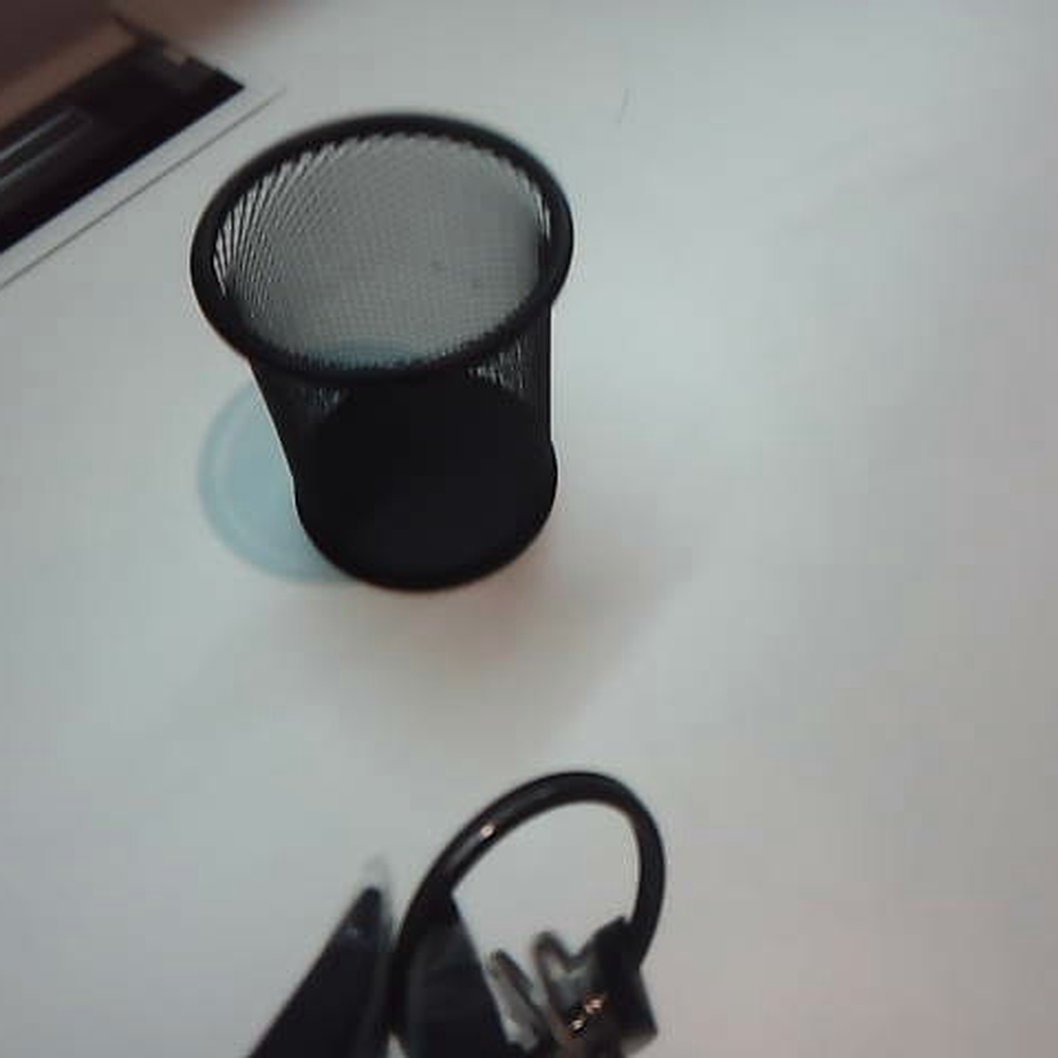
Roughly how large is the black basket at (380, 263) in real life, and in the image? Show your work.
True size ≈ 13.0 cm
Edge pixels: (324, 126), (521, 549)
Apparent size = sqrt((521 - 324)^2 + (549 - 126)^2) = 467 px
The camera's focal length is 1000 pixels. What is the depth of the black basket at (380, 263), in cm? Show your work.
Distance = focal length * true size / apparent size = 1000 * 13.0 / 467 = 27.8 cm
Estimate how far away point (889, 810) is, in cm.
26.1
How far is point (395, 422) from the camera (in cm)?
23.9
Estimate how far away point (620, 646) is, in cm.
28.8
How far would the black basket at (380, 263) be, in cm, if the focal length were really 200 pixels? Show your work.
Distance = focal length * true size / apparent size = 200 * 13.0 / 467 = 5.6 cm
